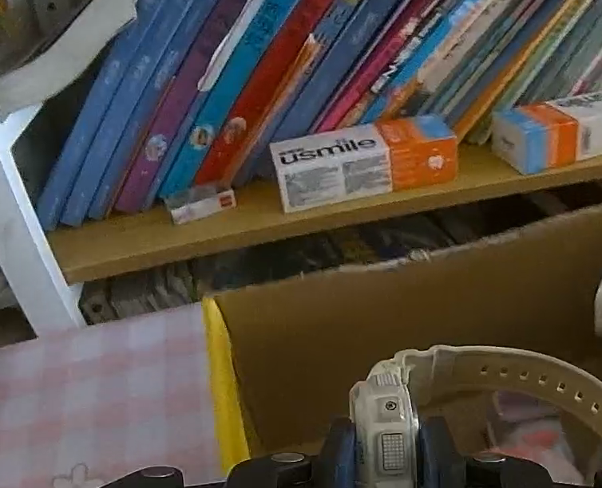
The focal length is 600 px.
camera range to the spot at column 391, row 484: 11.6 centimeters
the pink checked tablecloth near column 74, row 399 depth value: 39.1 centimeters
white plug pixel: not found
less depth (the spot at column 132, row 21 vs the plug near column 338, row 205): not in this picture
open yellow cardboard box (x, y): column 226, row 375
